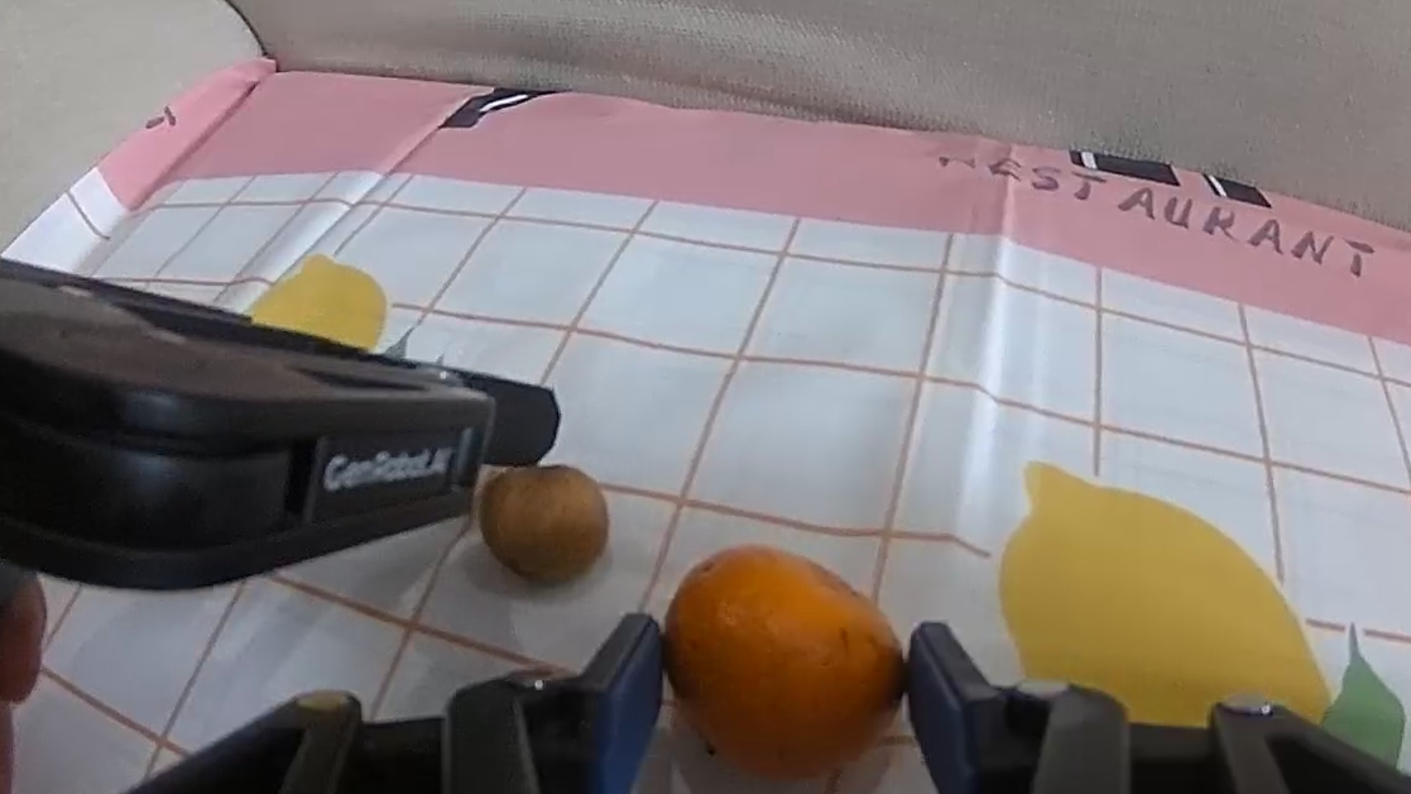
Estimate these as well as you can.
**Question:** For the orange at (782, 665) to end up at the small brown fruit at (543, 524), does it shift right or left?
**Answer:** left

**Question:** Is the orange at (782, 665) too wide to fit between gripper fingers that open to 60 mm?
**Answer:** No.

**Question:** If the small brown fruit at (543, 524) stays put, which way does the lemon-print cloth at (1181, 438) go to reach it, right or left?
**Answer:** left

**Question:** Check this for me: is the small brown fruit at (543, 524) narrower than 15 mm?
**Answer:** No.

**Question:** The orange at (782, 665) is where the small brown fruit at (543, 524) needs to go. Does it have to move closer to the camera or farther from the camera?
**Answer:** closer

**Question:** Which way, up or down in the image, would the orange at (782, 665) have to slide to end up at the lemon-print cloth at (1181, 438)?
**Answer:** up

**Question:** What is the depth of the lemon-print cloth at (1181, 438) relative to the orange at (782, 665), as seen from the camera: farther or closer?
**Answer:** farther

